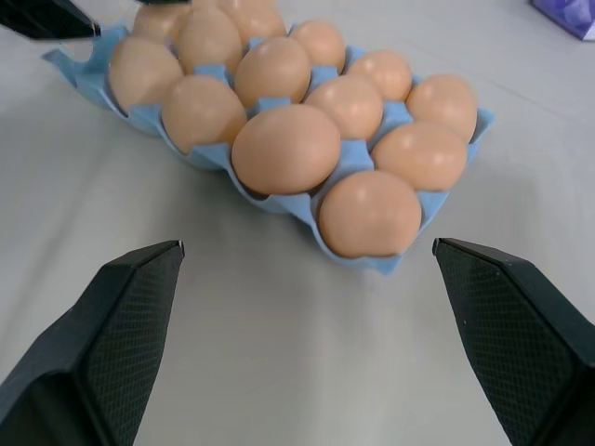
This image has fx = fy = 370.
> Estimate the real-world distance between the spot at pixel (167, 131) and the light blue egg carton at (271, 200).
Somewhere around 6.5 cm.
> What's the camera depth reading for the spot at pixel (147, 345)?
7.6 cm, roughly.
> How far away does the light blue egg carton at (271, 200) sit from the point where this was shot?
Looks like 15.5 cm.
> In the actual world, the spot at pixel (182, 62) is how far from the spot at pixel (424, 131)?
Around 14.1 cm.
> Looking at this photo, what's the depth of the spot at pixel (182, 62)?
Somewhere near 21.2 cm.
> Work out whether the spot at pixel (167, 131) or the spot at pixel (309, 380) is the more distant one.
The spot at pixel (167, 131) is more distant.
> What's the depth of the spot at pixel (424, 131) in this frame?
Somewhere near 17.4 cm.
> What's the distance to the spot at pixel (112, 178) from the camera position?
About 19.3 cm from the camera.
